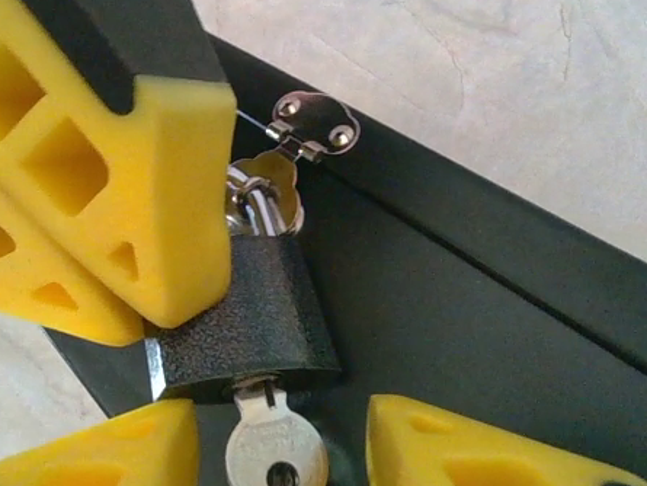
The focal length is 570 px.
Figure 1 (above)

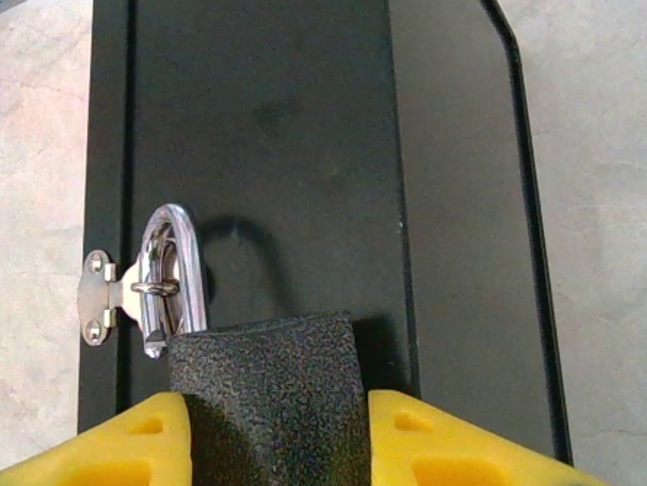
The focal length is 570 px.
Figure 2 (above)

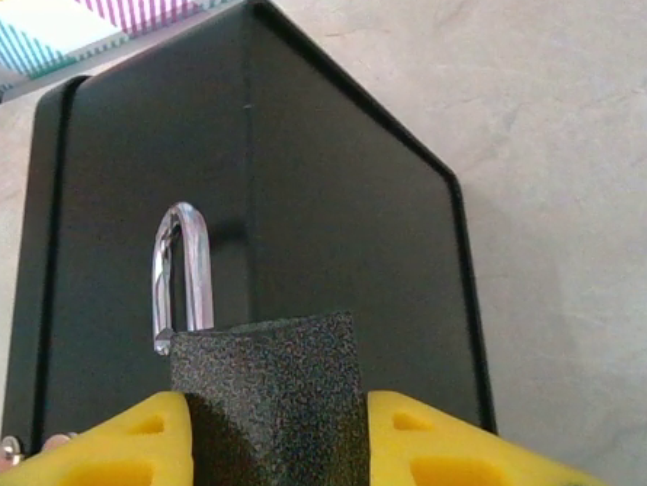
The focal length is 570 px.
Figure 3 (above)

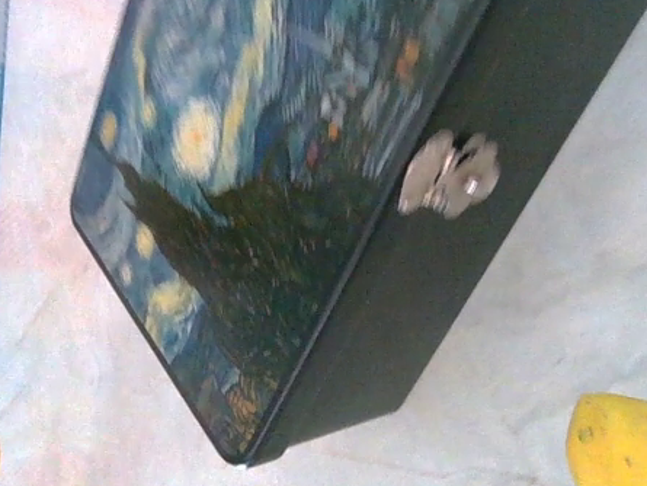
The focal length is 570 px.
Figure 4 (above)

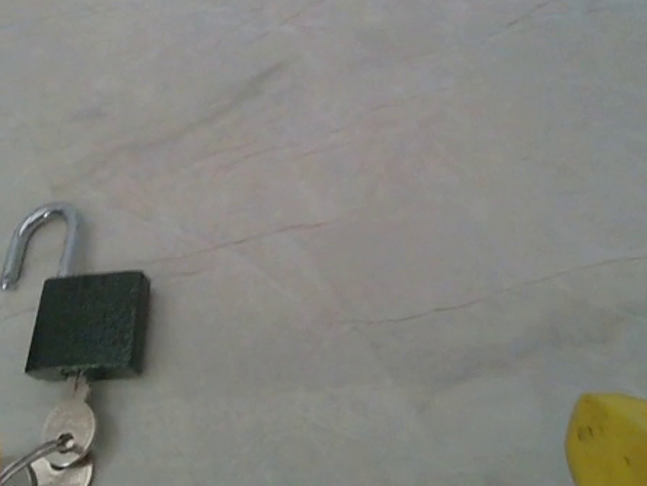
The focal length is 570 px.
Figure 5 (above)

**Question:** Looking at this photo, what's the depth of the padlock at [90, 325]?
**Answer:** 15.2 cm

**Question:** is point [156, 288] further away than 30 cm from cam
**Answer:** no

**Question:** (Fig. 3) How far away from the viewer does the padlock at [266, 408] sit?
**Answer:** 9.1 cm

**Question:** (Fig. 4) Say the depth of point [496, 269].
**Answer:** 22.4 cm

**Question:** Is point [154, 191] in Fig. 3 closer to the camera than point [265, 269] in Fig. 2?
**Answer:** no

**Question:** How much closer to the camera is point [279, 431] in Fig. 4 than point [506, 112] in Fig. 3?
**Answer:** 9.4 cm

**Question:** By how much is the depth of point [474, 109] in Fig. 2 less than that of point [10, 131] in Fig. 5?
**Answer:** 2.9 cm

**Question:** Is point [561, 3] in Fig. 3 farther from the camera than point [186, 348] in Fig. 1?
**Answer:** yes

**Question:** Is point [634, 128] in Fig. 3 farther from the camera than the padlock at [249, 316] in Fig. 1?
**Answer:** yes

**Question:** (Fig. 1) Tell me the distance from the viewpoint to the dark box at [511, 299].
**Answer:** 10.0 cm

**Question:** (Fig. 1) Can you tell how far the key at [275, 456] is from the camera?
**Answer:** 9.2 cm

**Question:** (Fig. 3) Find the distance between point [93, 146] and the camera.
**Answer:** 15.8 cm

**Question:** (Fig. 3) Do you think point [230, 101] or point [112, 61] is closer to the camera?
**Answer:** point [230, 101]

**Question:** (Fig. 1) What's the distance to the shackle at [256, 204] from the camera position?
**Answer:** 11.3 cm

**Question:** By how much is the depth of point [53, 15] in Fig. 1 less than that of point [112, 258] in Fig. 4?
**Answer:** 19.7 cm

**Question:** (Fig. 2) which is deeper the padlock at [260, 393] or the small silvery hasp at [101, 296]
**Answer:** the small silvery hasp

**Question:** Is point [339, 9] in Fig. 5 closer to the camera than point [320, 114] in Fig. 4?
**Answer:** no

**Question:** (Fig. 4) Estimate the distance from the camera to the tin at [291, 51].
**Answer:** 17.7 cm

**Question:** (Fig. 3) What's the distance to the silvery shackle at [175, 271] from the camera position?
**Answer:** 12.6 cm

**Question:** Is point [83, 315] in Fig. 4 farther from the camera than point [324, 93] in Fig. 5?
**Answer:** yes

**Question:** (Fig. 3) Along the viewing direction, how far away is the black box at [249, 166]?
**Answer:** 12.6 cm

